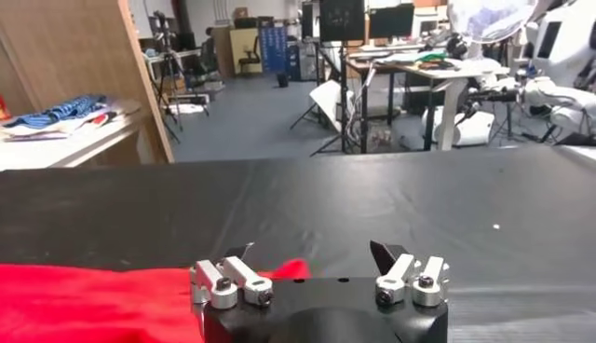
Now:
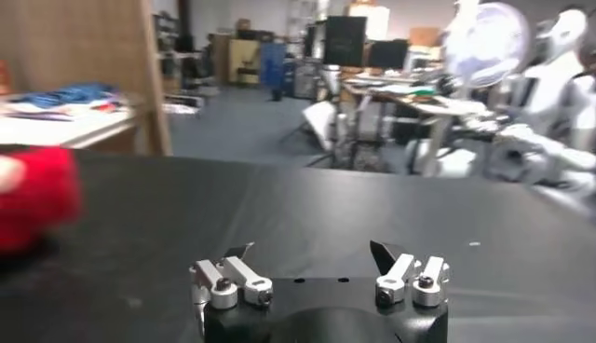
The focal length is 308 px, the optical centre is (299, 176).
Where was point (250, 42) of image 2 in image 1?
[249, 30]
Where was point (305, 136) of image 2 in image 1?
[315, 119]
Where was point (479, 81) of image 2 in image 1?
[492, 36]
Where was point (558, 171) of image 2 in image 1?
[591, 123]
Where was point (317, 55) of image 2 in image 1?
[315, 33]
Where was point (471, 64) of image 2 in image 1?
[482, 18]
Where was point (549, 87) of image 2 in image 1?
[575, 30]
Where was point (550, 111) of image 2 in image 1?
[580, 56]
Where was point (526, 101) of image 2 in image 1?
[550, 49]
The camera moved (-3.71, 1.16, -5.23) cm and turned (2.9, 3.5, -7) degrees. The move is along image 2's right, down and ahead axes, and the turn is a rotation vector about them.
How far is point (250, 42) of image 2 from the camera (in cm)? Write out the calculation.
In image 1: (249, 30)
Lens distortion: small
Corrected for the turn = (249, 30) rotated by (-2.9, -3.5, 7) degrees = (248, 41)
Shift in x = 248 - 250 = -2 px, too small to triangulate
Depth by eye ≈ 684.9 cm
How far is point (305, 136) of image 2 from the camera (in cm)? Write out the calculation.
In image 1: (315, 119)
Lens distortion: small
Corrected for the turn = (315, 119) rotated by (-2.9, -3.5, 7) degrees = (302, 136)
Shift in x = 302 - 305 = -3 px, too small to triangulate
Depth by eye ≈ 381.9 cm
